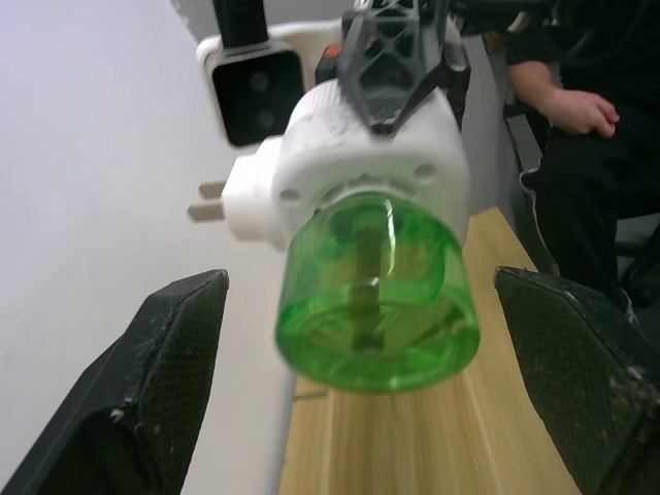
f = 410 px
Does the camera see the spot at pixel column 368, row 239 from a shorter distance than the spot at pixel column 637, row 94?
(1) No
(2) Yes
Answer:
(2) Yes
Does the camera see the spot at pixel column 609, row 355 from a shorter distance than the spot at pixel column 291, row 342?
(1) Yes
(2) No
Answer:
(1) Yes
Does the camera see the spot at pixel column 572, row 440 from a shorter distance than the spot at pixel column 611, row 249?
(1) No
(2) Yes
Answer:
(2) Yes
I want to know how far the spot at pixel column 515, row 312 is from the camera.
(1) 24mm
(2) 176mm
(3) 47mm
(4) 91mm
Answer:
(4) 91mm
